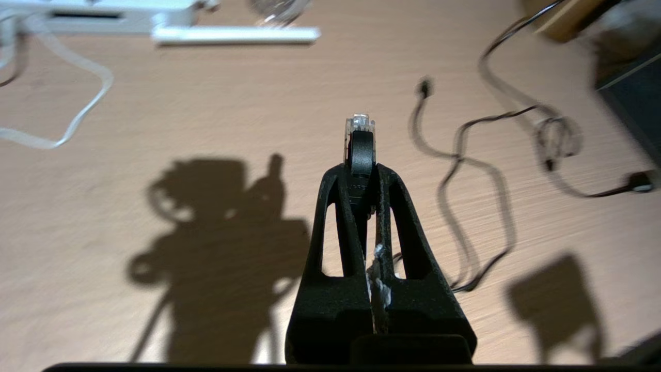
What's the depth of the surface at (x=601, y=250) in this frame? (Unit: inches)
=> approx. 16.2 in
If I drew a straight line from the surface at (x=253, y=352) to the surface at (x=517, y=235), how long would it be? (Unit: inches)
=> approx. 12.3 in
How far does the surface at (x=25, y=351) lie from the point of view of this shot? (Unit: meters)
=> approx. 0.235 m
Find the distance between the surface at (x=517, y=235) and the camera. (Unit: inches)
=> approx. 15.2 in
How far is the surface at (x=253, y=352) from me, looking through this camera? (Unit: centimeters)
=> approx. 27.1 cm
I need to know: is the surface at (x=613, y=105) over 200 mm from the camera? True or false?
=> true
